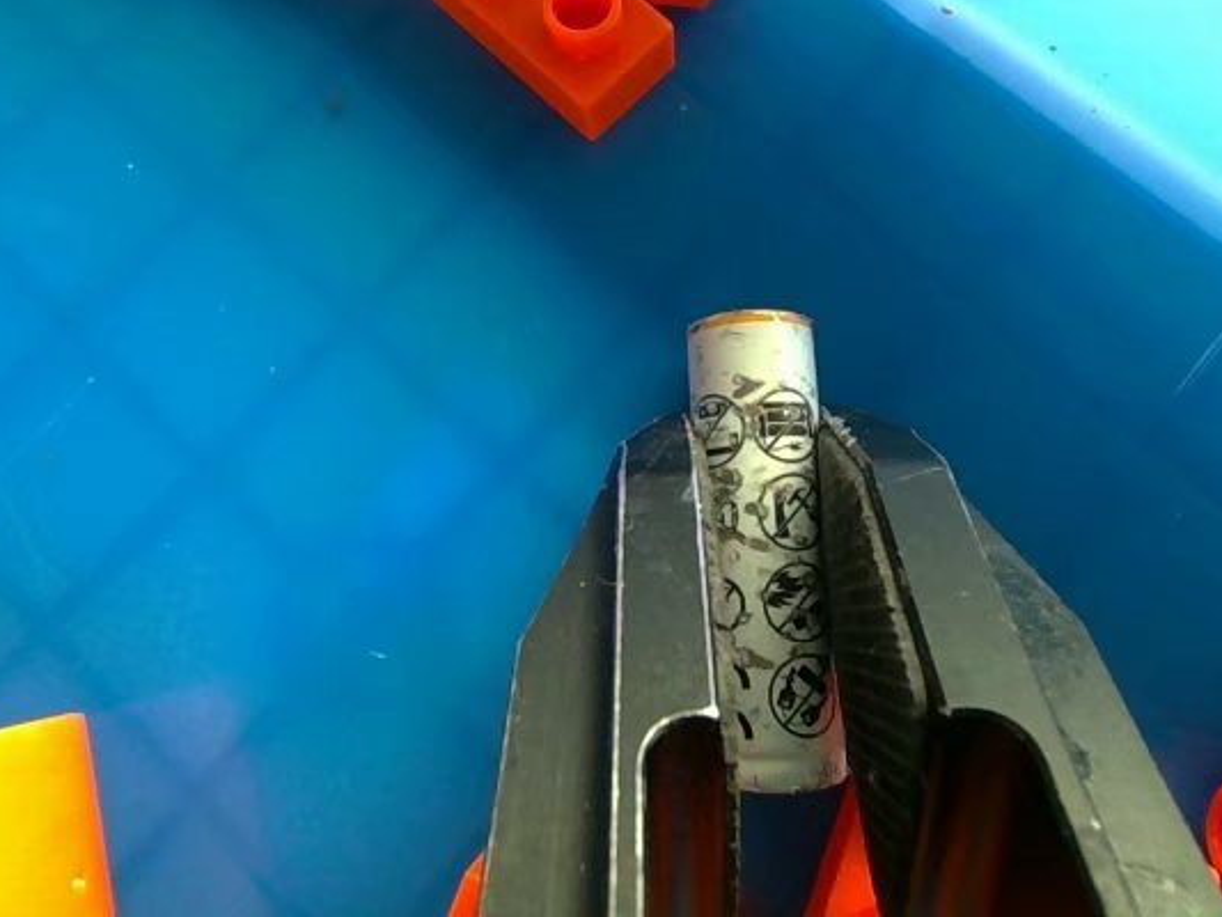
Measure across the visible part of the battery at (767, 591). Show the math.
Real span: about 4.6 cm
Endpoints: (746, 310), (783, 792)
Span in the image = sqrt((783 - 746)^2 + (792 - 310)^2) = 483 px
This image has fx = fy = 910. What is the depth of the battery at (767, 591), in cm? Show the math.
Depth = focal length * real span / span in the image = 910 * 4.6 / 483 = 8.7 cm
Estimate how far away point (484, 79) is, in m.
0.11
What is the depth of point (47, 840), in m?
0.08
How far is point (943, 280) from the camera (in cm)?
10.4
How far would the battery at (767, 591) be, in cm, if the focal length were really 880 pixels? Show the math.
Depth = focal length * real span / span in the image = 880 * 4.6 / 483 = 8.4 cm
